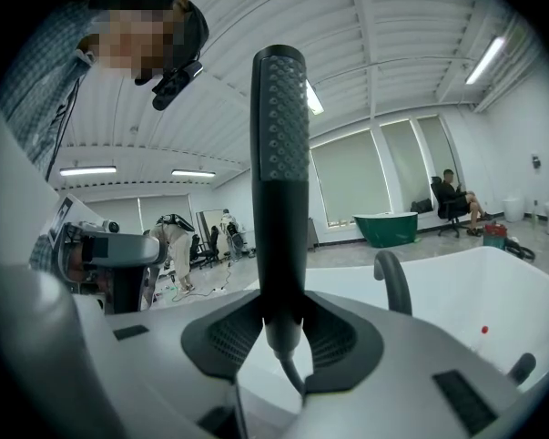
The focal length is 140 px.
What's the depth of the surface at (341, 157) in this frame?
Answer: 316.2 centimetres.
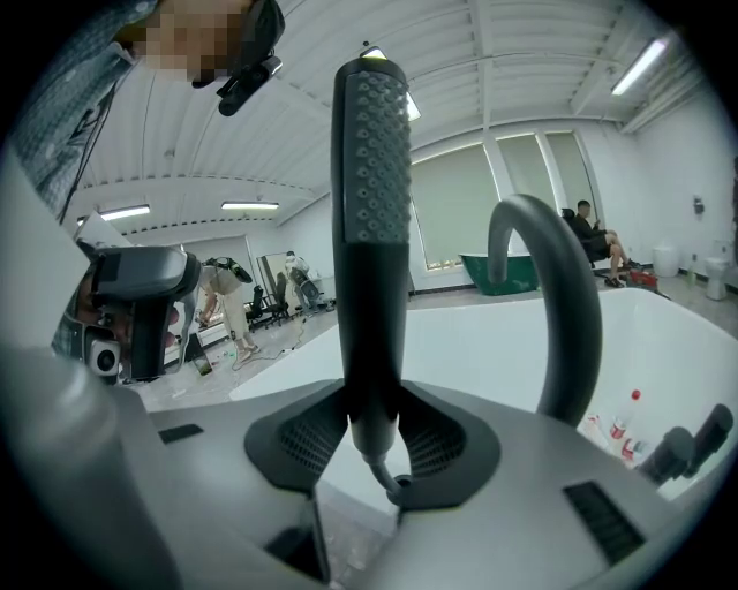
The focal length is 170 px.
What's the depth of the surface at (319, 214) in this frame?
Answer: 427.1 centimetres.
